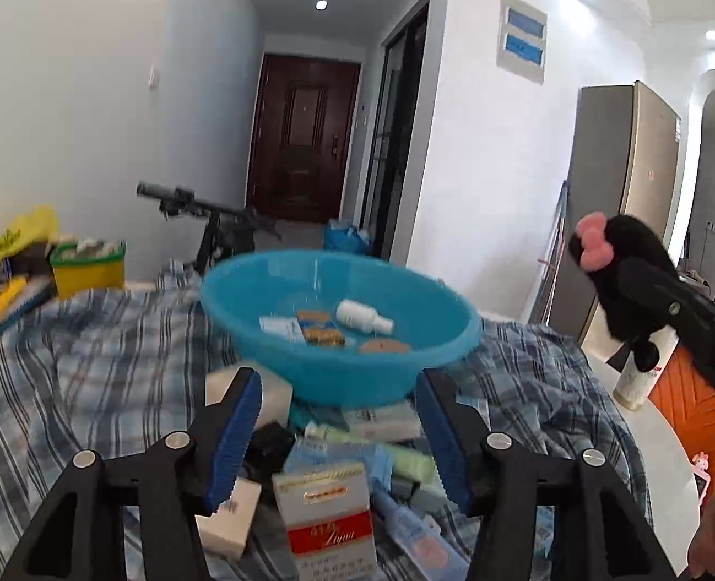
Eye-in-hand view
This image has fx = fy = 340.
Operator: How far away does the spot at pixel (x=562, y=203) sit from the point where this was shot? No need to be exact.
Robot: 1.7 metres
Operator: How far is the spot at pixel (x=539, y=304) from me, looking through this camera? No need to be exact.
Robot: 1.8 metres
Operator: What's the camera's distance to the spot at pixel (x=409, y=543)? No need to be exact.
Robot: 0.2 metres
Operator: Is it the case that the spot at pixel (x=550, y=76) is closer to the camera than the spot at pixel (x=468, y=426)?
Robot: no
